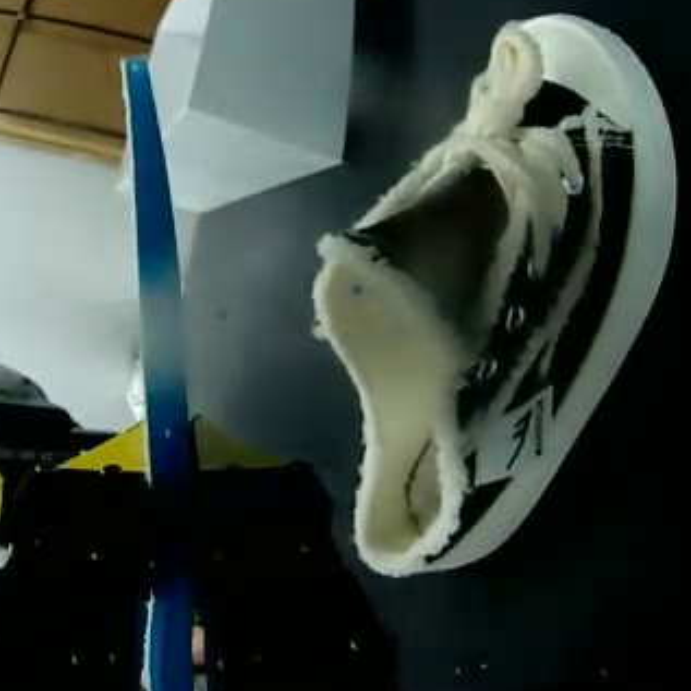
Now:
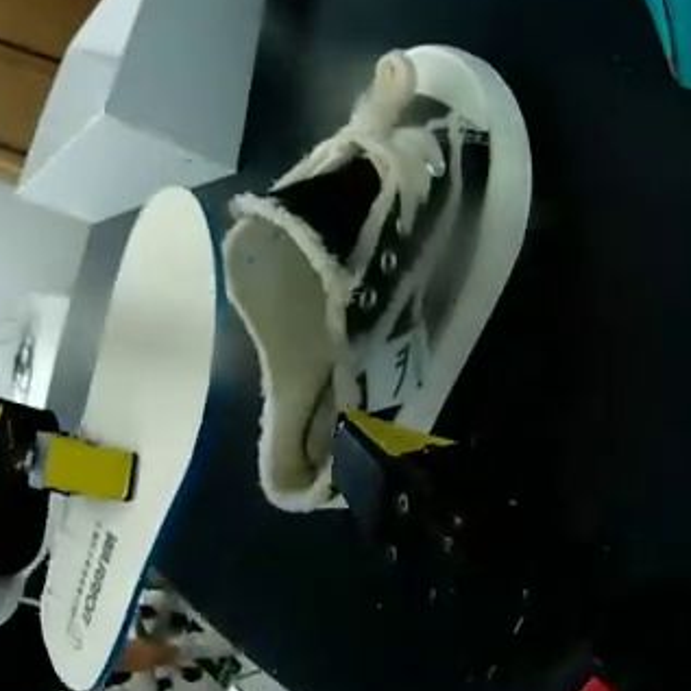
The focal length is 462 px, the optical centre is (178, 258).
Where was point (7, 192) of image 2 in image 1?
[109, 183]
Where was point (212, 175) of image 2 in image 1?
[318, 165]
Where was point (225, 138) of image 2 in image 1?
[328, 124]
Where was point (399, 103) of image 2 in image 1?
[524, 95]
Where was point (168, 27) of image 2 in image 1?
[252, 5]
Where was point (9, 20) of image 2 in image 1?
[98, 6]
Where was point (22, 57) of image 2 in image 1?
[115, 41]
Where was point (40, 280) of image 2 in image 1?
hidden
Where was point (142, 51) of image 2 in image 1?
[226, 34]
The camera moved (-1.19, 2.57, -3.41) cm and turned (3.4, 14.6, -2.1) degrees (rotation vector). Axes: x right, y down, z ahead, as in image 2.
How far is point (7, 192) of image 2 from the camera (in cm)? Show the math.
Match in image 1: (109, 183)
Lens distortion: too large to triangulate
Estimated depth: about 145.5 cm
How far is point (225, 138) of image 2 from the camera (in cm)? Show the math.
Match in image 1: (328, 124)
Lens distortion: too large to triangulate
Estimated depth: about 42.8 cm
